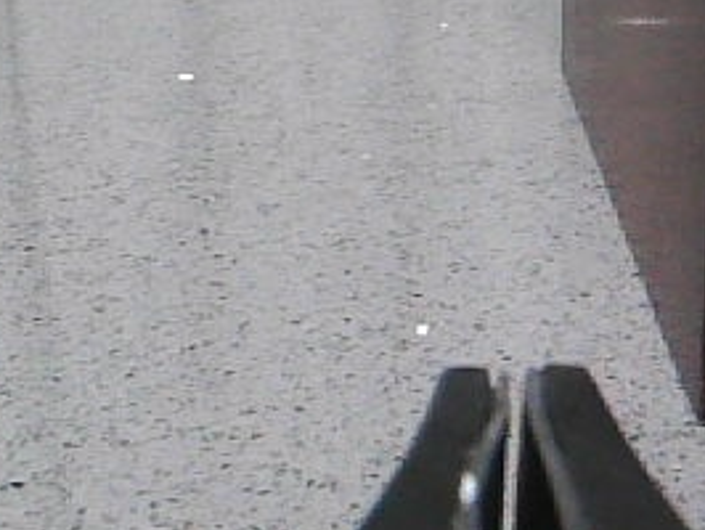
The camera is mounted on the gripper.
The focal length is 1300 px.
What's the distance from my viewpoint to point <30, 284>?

Depth: 37.8 centimetres.

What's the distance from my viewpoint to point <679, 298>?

Depth: 31.0 centimetres.

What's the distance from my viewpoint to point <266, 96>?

Depth: 50.3 centimetres.

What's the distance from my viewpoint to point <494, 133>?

Depth: 46.1 centimetres.

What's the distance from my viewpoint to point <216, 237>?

Depth: 39.9 centimetres.

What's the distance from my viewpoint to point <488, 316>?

Depth: 34.8 centimetres.

